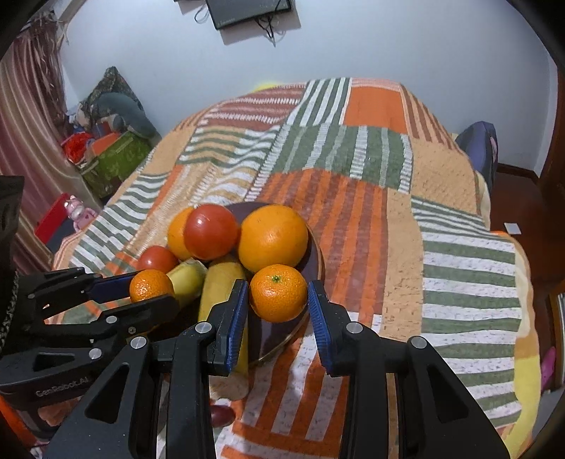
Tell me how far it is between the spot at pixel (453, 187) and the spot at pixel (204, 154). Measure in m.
That's roughly 0.410 m.
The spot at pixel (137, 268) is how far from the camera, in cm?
Approximately 20.0 cm.
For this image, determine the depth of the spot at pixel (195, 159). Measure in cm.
Somewhere near 36.6 cm.
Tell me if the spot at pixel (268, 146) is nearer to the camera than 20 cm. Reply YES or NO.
NO.
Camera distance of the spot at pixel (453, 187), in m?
The depth is 0.232 m.
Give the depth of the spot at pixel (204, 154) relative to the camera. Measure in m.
0.359 m from the camera.
